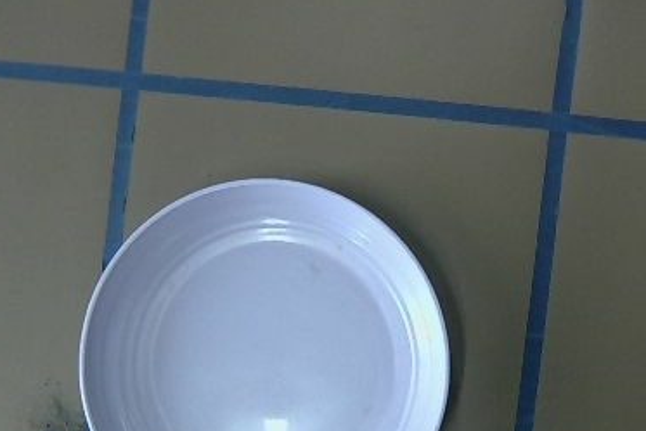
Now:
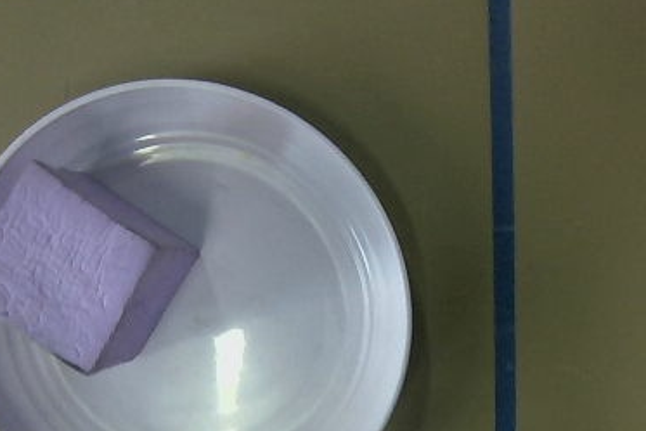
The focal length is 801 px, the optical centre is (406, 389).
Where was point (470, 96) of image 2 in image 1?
[523, 227]
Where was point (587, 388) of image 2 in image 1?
out of view
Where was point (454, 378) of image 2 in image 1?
out of view
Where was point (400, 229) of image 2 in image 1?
[451, 323]
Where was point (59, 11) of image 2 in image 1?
[216, 120]
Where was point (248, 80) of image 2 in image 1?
[349, 191]
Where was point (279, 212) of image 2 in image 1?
[355, 294]
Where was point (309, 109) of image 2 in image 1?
[393, 219]
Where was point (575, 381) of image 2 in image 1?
out of view
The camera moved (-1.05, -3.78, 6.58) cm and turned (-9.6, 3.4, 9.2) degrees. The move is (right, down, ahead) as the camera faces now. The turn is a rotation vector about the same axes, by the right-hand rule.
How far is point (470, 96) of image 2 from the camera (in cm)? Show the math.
Same point in image 1: (523, 227)
Lens distortion: small
Corrected for the turn = (523, 227) rotated by (9.6, -3.4, -9.2) degrees = (440, 69)
Disparity in x = 440 - 470 = -30 px
Pixels from centre = 440 - 406 = 34 px
Depth = (focal length * move right - pixels from centre * move ahead) / disparity = (801 * (-1.05) - 34 * 6.58) / (-30) = (-841.05 - 223.72) / (-30) = -1064.77 / (-30) = 35.5 cm
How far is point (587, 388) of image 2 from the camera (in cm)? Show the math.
Same point in image 1: out of view, so can't triangulate
Depth by eye ≈ 38.0 cm
